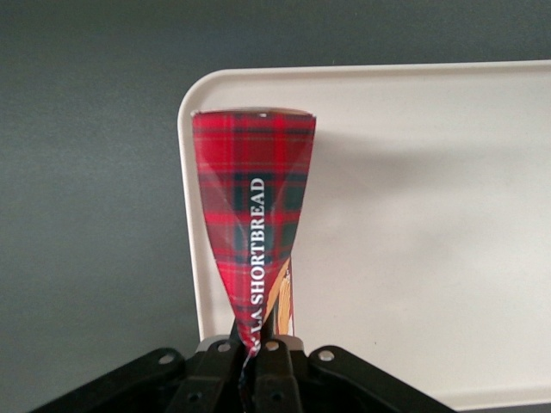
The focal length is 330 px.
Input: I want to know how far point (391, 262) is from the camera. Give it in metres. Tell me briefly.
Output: 0.246 metres, roughly.
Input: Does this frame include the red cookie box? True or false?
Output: True.
